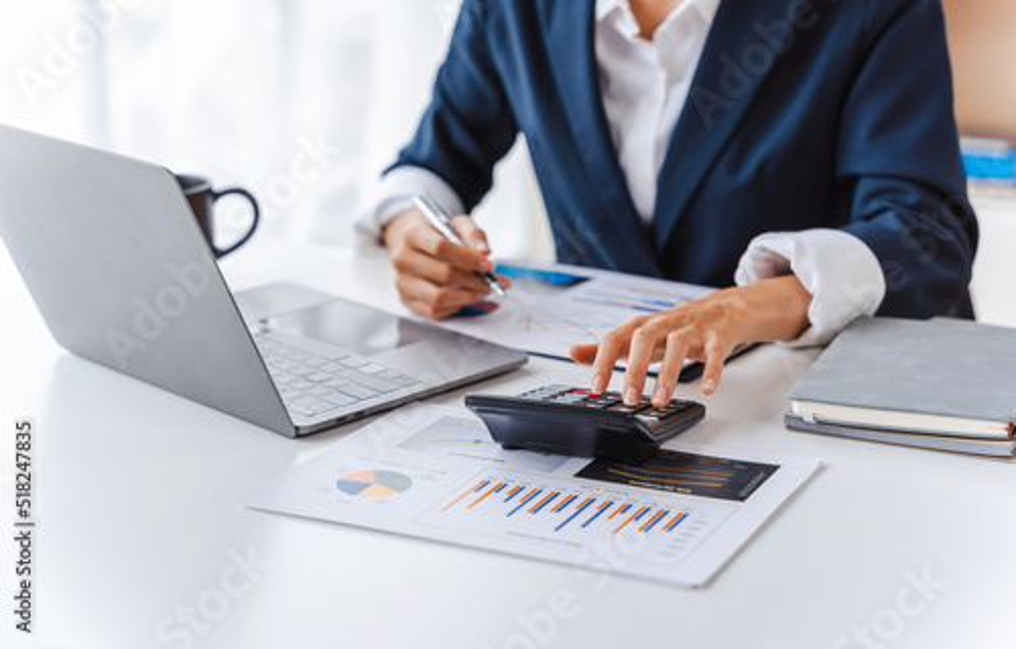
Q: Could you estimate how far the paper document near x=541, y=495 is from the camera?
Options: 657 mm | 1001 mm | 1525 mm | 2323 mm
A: 1001 mm
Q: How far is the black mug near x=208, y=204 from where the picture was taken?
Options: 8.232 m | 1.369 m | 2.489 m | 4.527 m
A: 1.369 m
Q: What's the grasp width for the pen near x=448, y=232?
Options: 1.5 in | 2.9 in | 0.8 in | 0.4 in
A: 0.4 in
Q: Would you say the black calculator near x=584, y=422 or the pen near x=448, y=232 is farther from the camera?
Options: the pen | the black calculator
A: the pen
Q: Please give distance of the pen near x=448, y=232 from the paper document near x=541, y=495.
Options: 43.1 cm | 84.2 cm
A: 43.1 cm
